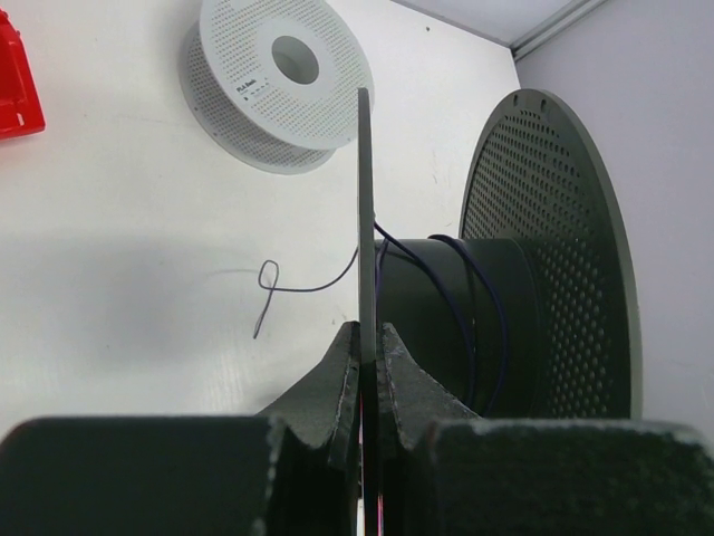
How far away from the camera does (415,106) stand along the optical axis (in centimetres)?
69.8

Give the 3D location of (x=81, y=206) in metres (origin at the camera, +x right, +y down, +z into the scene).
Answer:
(-0.230, -0.052, 0.414)

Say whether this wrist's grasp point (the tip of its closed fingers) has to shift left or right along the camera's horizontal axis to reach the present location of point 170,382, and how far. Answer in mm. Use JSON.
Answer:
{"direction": "left", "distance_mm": 165}

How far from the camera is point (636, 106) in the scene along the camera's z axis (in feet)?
2.52

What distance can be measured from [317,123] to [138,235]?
0.664ft

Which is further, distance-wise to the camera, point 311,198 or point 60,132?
point 311,198

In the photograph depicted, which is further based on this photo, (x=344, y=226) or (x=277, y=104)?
(x=344, y=226)

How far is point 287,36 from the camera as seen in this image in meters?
0.50

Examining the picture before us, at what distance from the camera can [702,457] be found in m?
0.03

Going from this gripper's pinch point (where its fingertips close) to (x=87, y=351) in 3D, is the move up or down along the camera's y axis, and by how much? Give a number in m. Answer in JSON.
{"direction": "down", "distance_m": 0.046}

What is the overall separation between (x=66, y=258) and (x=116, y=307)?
5.4 cm

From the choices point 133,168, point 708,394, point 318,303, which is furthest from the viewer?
point 708,394

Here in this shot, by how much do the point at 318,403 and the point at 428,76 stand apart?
73.4 cm

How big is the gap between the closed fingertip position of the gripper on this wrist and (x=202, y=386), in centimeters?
32.8

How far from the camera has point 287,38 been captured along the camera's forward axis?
1.657 feet

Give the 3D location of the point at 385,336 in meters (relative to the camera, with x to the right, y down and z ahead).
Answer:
(0.008, 0.018, 0.127)

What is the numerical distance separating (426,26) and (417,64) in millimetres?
88

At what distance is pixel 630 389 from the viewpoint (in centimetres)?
11.0

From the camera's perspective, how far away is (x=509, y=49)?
0.90m

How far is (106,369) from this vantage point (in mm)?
394

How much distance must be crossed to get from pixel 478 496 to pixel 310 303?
492 millimetres

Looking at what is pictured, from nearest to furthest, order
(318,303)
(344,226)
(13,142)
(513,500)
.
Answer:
(513,500), (13,142), (318,303), (344,226)

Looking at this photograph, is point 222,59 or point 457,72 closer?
point 222,59

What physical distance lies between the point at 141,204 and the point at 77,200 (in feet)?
0.16

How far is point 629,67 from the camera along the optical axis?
0.78 meters

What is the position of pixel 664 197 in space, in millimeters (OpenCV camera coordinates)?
(488, -112, 741)

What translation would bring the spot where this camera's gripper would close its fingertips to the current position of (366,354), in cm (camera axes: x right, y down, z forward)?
(-0.3, -0.1, -3.9)
